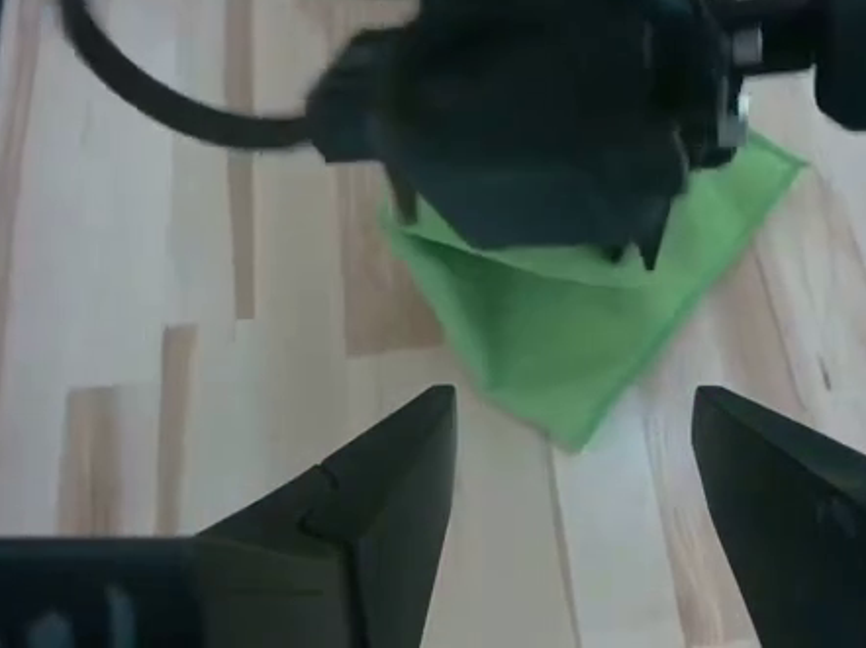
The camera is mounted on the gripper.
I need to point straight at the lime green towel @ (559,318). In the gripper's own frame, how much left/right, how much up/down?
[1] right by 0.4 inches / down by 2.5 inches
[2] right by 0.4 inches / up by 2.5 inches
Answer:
[1] right by 0.4 inches / down by 2.5 inches
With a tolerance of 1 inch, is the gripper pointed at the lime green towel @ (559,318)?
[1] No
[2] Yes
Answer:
[1] No
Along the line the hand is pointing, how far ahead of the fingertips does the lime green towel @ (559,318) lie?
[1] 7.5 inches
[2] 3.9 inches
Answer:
[1] 7.5 inches
